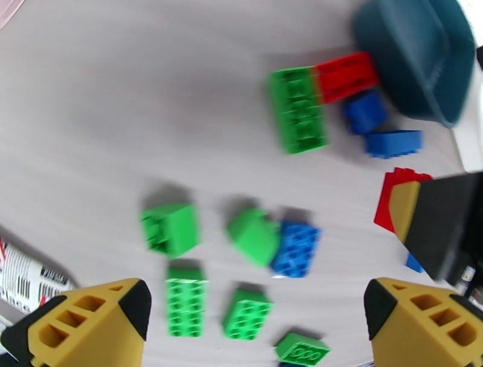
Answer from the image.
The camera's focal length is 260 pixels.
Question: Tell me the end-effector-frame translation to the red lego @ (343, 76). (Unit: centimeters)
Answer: 8 cm right / 7 cm up / 15 cm forward

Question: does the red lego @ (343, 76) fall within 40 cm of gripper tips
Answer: yes

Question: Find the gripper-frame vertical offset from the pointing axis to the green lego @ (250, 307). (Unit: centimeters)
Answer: 10 cm down

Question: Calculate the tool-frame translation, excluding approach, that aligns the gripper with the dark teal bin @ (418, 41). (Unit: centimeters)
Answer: 24 cm right / 14 cm up

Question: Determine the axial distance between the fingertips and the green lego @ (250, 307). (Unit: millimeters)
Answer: 65 mm

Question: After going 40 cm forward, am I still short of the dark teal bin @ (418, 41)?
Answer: no

